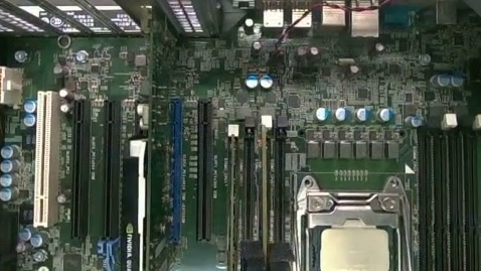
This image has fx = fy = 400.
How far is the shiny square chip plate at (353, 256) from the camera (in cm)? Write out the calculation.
Real span ≈ 4.3 cm
Edge pixels: (320, 259), (388, 259)
Span in pixels = 388 − 320 = 68 px
Distance = focal length × real span / span in pixels = 400 × 4.3 / 68 = 25.3 cm
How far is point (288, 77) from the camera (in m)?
0.27
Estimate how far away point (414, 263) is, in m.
0.26
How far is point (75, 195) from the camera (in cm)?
25.6
